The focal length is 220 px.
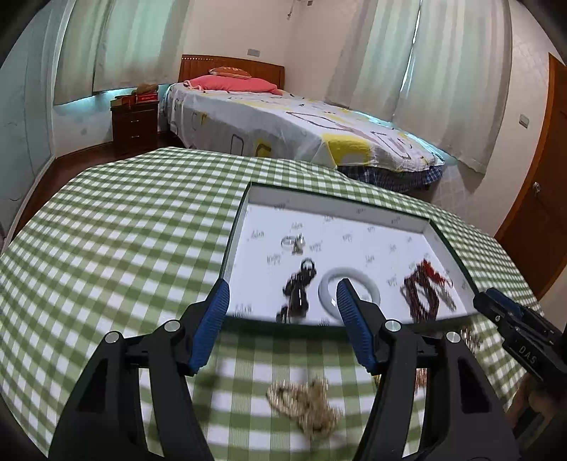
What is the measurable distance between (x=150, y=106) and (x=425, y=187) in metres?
2.48

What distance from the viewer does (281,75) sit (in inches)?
93.70

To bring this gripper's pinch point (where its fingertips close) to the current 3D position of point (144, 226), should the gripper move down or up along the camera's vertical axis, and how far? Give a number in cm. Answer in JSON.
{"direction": "up", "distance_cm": 3.7}

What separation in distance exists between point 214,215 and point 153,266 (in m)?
0.11

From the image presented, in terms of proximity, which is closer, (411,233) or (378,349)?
(378,349)

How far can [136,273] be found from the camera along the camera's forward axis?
18.5cm

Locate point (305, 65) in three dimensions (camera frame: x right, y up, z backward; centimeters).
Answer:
(26.7, 199.7, -211.0)

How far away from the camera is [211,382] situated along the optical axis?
4.99 inches

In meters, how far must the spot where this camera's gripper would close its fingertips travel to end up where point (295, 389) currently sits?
0.09

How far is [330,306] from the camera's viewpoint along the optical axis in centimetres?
19.8

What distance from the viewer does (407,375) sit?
0.158 feet

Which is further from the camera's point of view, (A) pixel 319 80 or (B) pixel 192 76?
(A) pixel 319 80

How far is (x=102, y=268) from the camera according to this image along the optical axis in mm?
175

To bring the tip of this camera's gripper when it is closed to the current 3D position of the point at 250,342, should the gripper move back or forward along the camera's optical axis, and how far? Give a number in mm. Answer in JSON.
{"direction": "forward", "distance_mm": 31}

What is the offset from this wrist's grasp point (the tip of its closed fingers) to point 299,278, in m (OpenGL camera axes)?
(0.015, -0.014, -0.080)

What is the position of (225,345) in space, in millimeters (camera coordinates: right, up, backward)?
(-47, -95, -155)

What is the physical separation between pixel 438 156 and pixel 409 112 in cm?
43.2

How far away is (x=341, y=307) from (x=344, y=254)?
0.17m

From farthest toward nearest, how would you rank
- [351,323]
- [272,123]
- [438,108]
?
[438,108] → [272,123] → [351,323]

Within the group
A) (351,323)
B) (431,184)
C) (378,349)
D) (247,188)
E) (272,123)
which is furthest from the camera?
(431,184)

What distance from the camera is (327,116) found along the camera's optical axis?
3.219 ft

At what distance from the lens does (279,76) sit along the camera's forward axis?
2.38 meters

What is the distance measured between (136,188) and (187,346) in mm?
340

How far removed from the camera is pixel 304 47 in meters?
2.01

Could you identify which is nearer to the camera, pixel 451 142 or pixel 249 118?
pixel 249 118

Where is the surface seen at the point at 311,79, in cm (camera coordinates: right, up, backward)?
(32.9, 175.6, -212.6)

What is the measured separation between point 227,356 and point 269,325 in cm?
4.6
